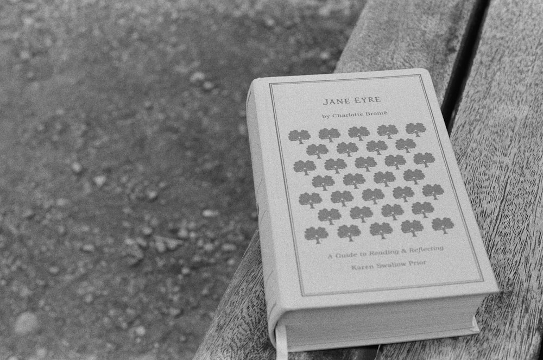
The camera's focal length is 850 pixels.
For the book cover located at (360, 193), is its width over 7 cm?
Yes

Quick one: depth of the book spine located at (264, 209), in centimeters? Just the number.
57.8

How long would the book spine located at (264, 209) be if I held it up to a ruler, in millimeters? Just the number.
179

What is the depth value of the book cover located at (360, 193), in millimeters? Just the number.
569

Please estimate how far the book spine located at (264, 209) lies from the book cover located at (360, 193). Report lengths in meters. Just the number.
0.066

